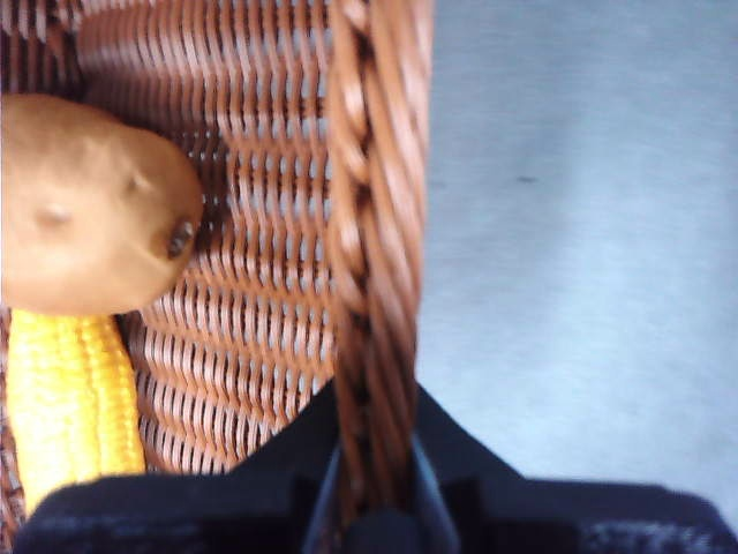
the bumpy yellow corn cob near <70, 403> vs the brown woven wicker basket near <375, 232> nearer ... The brown woven wicker basket.
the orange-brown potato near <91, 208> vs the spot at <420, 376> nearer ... The orange-brown potato near <91, 208>.
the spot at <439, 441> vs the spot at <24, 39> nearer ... The spot at <439, 441>.
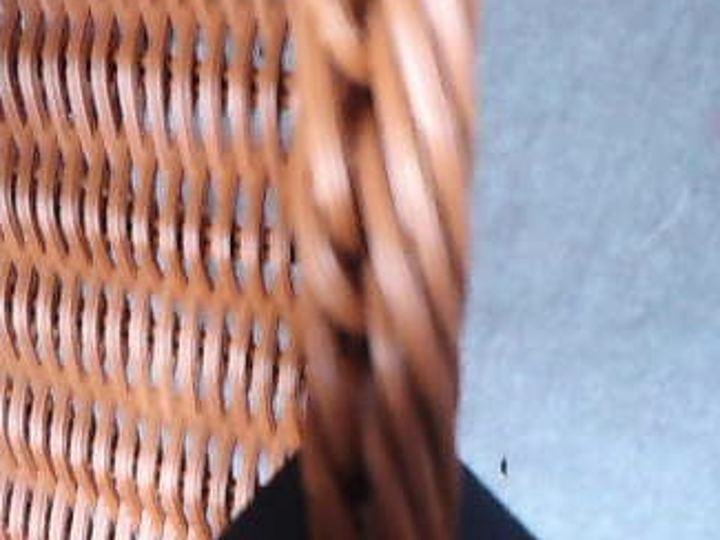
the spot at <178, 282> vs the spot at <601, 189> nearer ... The spot at <178, 282>.
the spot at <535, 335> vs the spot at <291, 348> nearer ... The spot at <291, 348>.
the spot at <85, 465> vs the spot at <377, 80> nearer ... The spot at <377, 80>.
